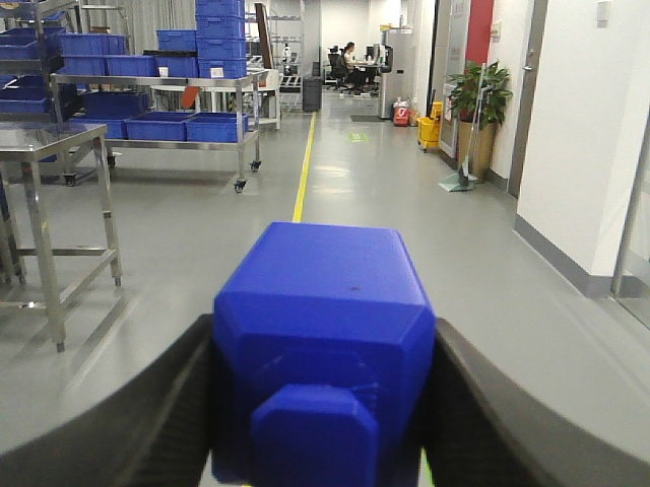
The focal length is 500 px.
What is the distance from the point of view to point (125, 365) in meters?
1.84

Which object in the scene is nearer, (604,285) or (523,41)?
(604,285)

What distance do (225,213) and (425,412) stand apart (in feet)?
11.49

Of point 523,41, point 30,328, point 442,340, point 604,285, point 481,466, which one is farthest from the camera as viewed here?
point 523,41

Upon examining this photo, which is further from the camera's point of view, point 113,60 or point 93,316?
point 113,60

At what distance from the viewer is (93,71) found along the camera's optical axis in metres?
3.94

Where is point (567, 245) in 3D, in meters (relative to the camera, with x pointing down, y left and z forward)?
(0.089, -1.245, 2.634)

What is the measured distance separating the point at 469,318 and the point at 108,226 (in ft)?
5.56

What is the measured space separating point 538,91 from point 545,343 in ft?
5.39

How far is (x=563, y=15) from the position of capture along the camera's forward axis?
2.73 m

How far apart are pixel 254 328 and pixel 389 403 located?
1.10 inches

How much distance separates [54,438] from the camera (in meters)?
0.07

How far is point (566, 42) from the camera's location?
2684 mm

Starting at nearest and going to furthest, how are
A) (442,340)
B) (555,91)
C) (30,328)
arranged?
(442,340) < (30,328) < (555,91)

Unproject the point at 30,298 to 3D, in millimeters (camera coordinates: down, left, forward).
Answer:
(323, 1345, 2304)

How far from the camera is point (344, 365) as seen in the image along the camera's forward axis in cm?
9.0

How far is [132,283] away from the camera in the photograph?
2470 mm

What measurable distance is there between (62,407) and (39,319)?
26.17 inches

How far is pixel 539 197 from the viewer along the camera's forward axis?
2954mm

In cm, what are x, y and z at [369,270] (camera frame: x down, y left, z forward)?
(1.0, -1.0, 11.4)

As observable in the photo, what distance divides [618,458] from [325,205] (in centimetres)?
368.8

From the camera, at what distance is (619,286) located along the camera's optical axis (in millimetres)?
2384

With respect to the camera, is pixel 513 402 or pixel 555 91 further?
pixel 555 91
